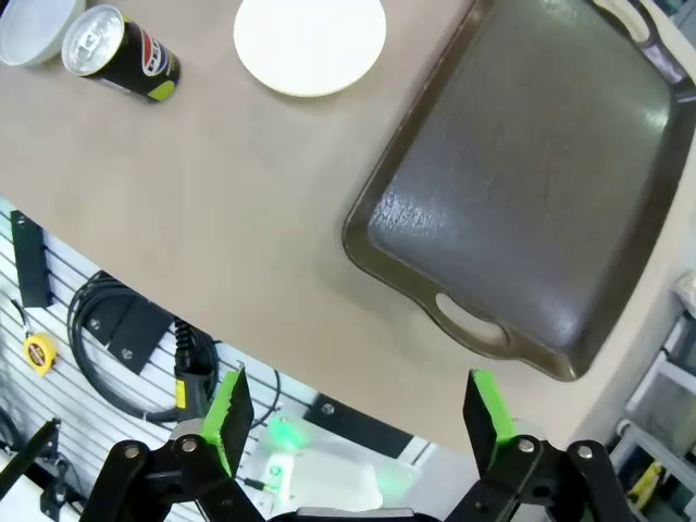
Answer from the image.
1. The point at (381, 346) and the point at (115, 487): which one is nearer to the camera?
point at (115, 487)
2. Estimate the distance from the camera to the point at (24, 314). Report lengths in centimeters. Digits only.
46.8
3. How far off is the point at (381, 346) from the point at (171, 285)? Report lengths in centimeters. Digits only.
19.8
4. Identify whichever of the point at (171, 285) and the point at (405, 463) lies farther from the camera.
point at (405, 463)
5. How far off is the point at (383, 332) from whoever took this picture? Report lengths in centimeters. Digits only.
34.8
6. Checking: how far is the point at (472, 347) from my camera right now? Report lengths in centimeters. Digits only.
31.6
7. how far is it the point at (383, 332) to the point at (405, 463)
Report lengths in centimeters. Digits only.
30.8
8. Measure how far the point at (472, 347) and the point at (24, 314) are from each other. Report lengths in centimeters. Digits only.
63.5
